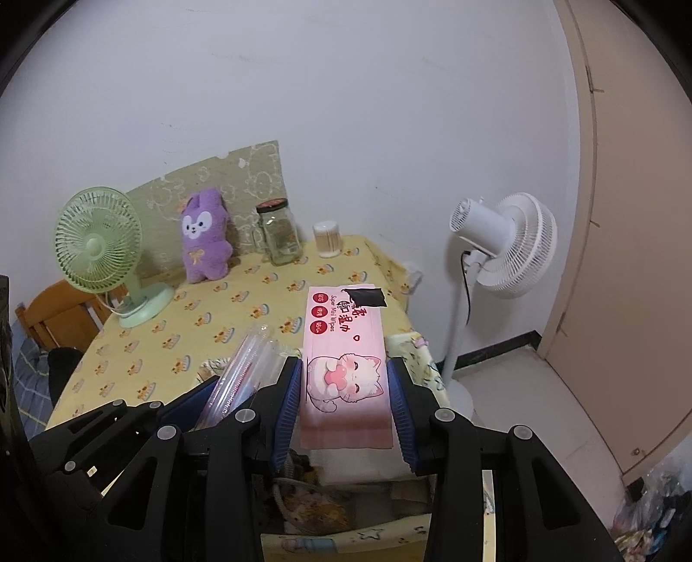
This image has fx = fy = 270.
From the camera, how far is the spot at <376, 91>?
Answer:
0.502 meters
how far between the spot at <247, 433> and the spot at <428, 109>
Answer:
0.746 meters
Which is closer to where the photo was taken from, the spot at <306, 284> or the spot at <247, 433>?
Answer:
the spot at <247, 433>
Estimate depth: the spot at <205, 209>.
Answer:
0.544 meters
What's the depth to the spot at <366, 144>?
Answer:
0.579 meters
